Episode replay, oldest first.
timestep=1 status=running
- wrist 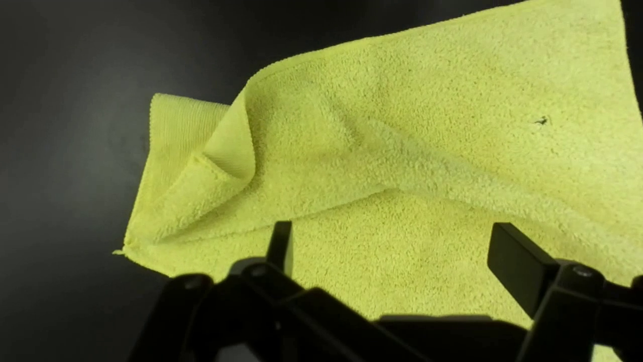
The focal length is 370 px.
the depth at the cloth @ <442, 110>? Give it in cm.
24.9
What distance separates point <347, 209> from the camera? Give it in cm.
26.0
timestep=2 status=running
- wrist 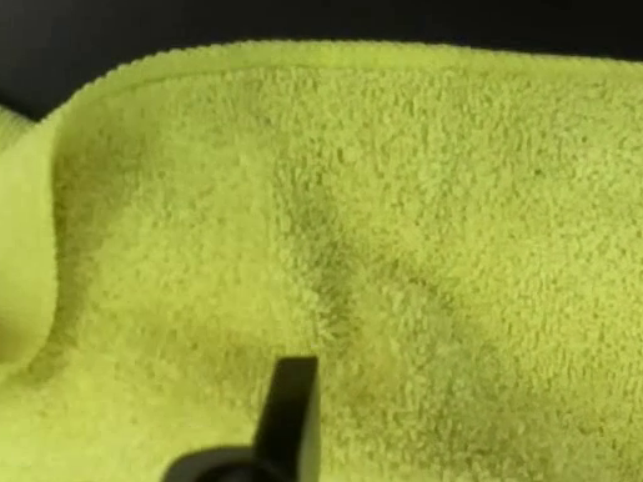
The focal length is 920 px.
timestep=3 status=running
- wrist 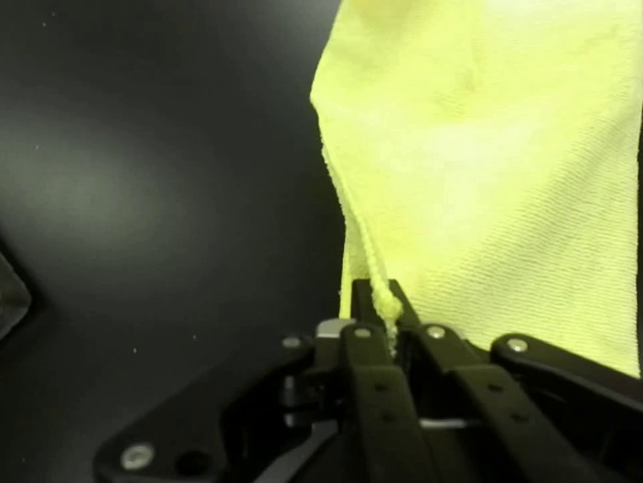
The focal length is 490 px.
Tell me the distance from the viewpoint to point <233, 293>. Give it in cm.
27.3
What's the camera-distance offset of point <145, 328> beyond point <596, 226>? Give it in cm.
6.1
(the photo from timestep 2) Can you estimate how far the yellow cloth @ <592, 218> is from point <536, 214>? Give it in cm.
1.4
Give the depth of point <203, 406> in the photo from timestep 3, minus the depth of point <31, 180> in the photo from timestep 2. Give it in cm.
-12.5
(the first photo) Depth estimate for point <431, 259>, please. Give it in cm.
25.4
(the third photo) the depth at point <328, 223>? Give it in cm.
27.2
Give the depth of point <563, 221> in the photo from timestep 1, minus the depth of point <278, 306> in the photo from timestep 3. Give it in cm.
-4.8
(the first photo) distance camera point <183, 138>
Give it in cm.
26.5
